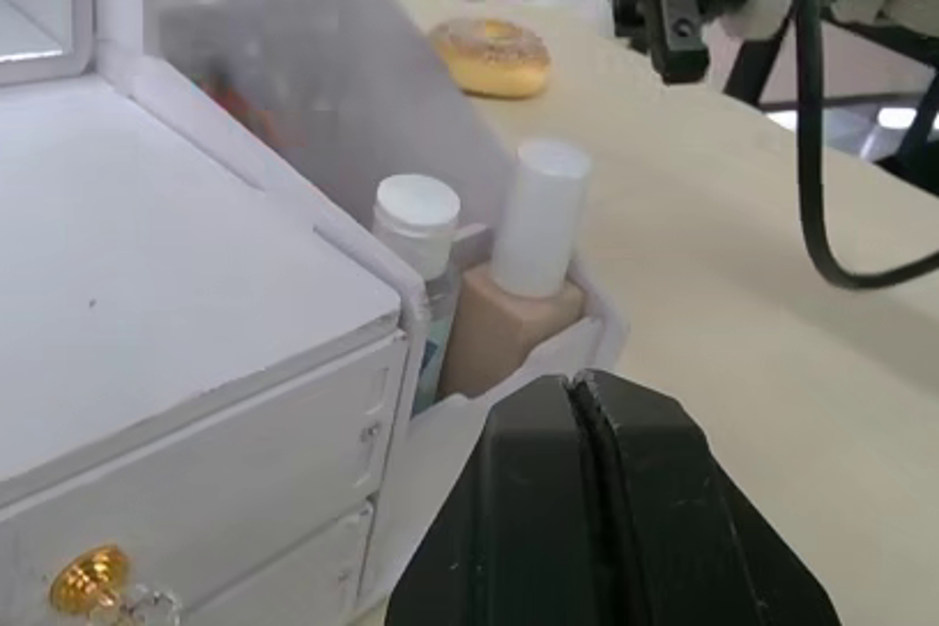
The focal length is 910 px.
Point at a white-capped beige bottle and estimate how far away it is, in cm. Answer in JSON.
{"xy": [518, 298], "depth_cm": 28.9}
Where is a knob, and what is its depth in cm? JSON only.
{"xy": [125, 613], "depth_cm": 16.6}
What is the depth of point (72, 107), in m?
0.232
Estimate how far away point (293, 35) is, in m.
0.352
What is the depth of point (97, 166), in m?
0.213
